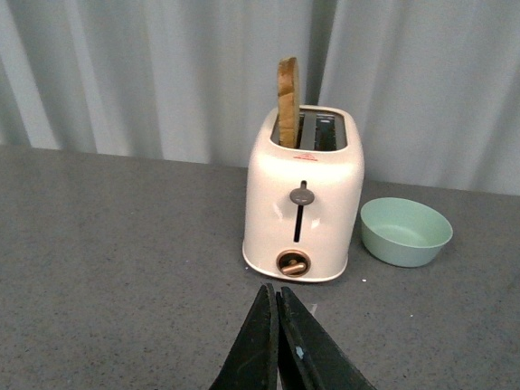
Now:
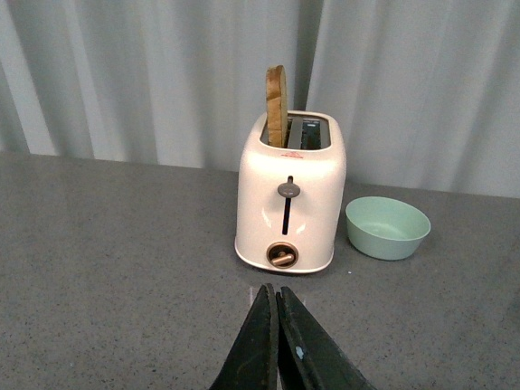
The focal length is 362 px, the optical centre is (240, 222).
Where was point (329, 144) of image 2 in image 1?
[345, 144]
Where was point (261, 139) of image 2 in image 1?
[272, 138]
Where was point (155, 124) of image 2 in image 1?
[159, 118]
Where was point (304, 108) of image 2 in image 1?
[317, 102]
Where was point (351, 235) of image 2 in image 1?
[366, 240]
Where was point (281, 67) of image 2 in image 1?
[294, 59]
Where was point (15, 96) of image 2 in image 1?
[15, 88]
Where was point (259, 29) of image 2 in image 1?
[269, 17]
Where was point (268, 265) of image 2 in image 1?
[278, 273]
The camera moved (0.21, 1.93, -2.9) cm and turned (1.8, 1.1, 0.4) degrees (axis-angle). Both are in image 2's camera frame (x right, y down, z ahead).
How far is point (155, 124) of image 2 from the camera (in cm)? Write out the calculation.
In image 1: (159, 118)
Lens distortion: small
With the camera's turn undone = (159, 118) rotated by (-1.8, -1.1, -0.4) degrees = (152, 130)
Shift in y = 130 - 124 = 6 px, too small to triangulate
Estimated depth: about 73.5 cm
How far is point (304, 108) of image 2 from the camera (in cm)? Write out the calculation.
In image 1: (317, 102)
Lens distortion: small
With the camera's turn undone = (317, 102) rotated by (-1.8, -1.1, -0.4) degrees = (308, 114)
Shift in y = 114 - 108 = 6 px, too small to triangulate
Estimated depth: about 67.1 cm
